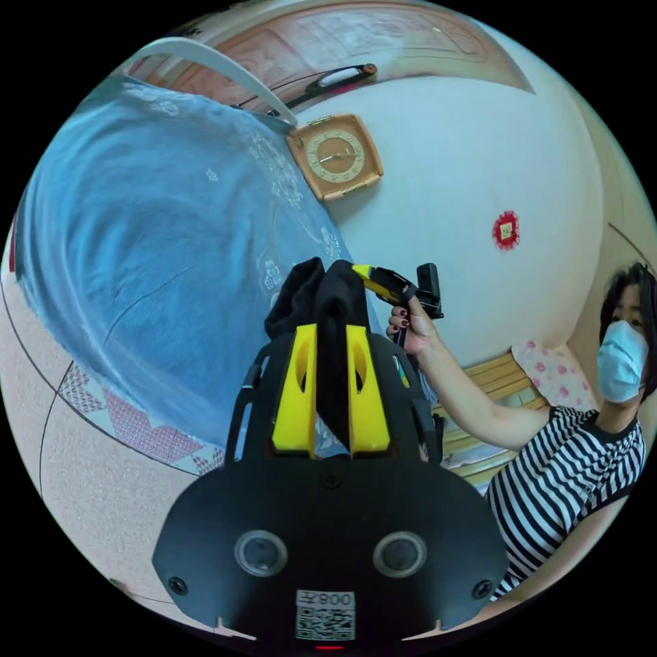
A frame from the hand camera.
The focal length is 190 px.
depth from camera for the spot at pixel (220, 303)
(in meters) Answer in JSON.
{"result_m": 0.251}

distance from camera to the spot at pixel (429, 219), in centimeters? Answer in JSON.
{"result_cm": 130.0}

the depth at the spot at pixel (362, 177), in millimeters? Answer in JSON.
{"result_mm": 1063}

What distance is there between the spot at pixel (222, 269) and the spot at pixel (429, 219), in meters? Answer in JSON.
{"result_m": 1.637}

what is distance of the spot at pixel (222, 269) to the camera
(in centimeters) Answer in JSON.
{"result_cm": 26.8}

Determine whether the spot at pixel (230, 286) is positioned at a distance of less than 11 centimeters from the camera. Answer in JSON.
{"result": false}

